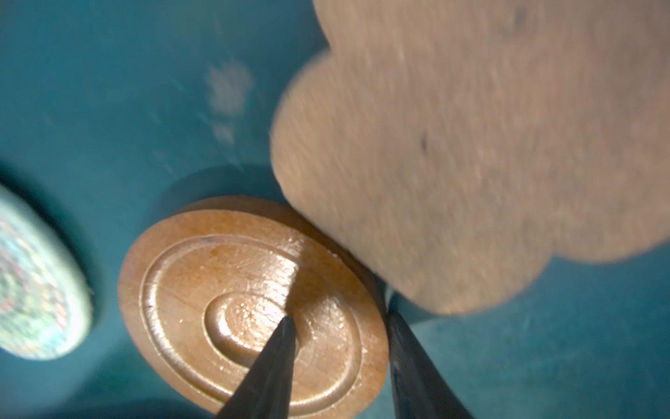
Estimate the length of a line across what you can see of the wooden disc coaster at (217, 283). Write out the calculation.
True size ≈ 10.6 cm
Edge pixels: (118, 295), (384, 316)
Apparent size = √((384 - 118)² + (316 - 295)²) = 267 px
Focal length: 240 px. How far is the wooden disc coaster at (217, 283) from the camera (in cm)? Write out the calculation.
Depth = focal length · true size / apparent size = 240 · 10.6 / 267 = 9.5 cm
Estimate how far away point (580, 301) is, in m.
0.08
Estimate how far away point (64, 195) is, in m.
0.09
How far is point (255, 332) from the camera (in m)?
0.10
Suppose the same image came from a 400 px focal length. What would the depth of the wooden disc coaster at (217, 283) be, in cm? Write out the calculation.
Depth = focal length · true size / apparent size = 400 · 10.6 / 267 = 15.9 cm
